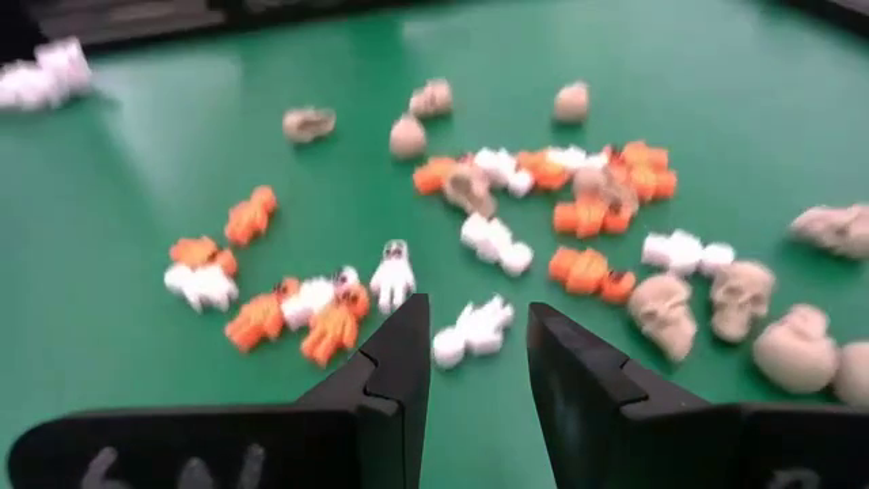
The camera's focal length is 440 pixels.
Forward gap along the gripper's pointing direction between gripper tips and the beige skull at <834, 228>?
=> Approximately 3.1in.
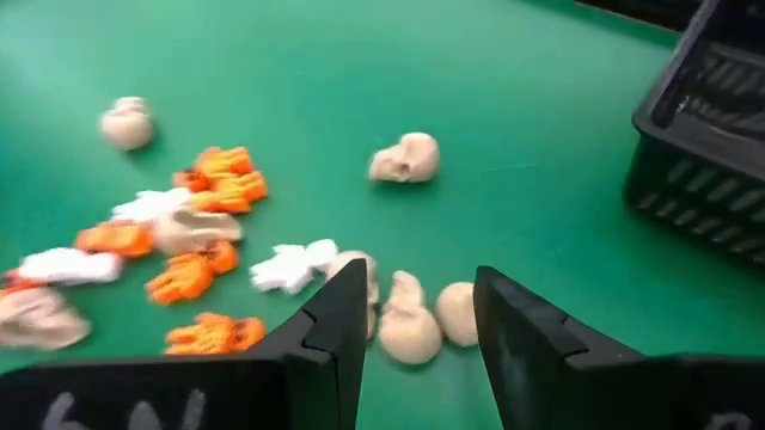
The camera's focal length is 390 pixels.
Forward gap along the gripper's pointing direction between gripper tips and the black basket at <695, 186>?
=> Approximately 1.4in.
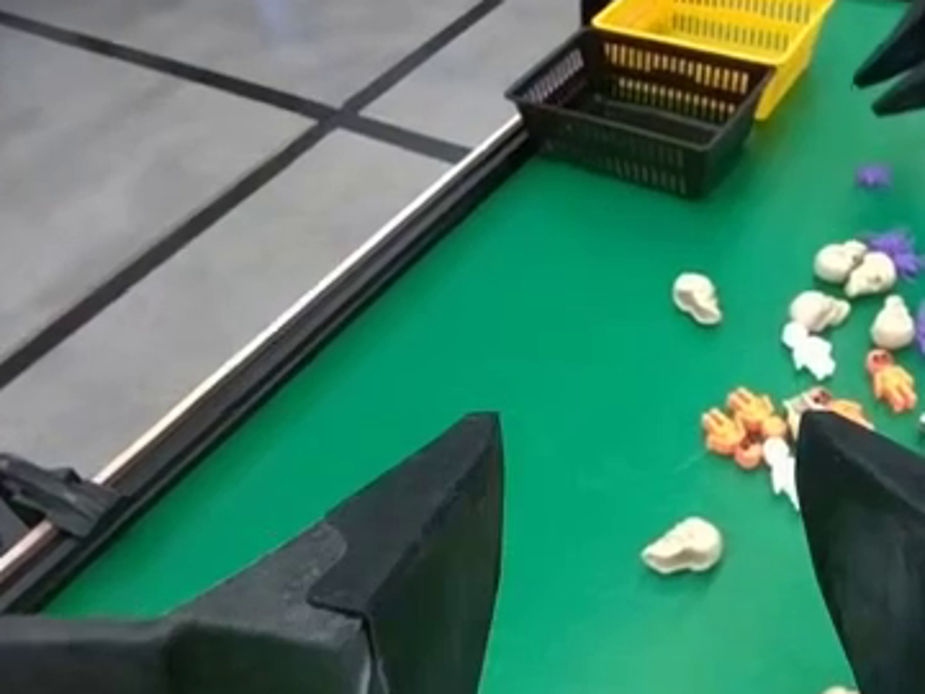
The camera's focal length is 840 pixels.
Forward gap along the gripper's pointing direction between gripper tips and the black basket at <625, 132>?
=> Approximately 17.0in.
